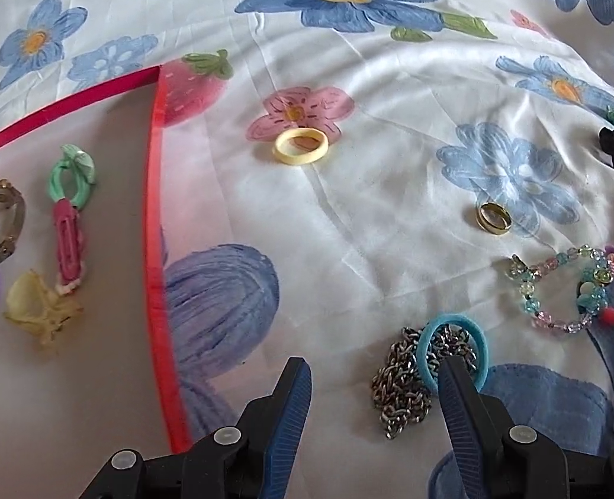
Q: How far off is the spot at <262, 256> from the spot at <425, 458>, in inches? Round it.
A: about 5 in
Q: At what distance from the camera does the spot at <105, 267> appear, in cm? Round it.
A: about 17 cm
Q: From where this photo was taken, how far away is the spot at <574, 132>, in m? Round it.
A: about 0.25 m
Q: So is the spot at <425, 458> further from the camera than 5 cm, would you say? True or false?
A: true
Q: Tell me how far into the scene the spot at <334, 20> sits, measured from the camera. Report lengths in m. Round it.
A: about 0.37 m
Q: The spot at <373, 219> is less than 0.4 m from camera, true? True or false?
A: true
